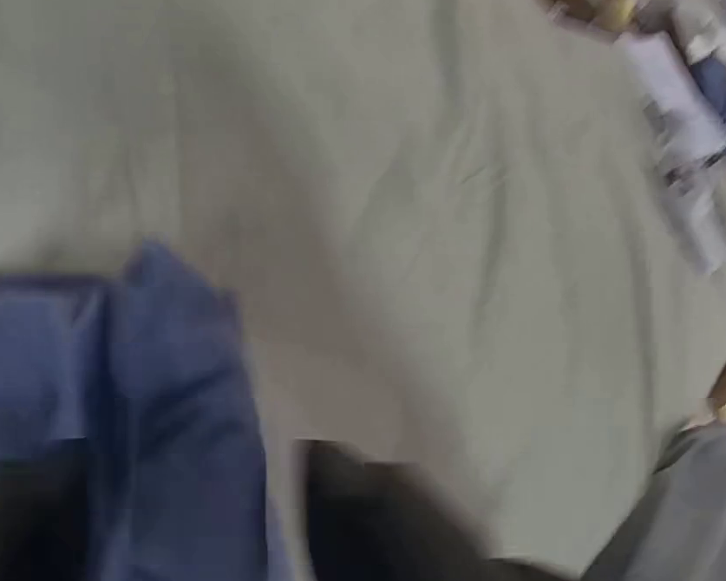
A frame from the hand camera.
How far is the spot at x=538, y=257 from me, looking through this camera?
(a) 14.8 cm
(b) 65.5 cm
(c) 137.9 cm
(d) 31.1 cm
(d) 31.1 cm

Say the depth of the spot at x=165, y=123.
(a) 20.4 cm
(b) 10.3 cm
(a) 20.4 cm

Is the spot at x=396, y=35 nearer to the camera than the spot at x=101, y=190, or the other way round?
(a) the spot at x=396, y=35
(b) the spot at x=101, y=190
(b) the spot at x=101, y=190

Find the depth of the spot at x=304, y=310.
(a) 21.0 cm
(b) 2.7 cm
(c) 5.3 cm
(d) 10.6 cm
(a) 21.0 cm

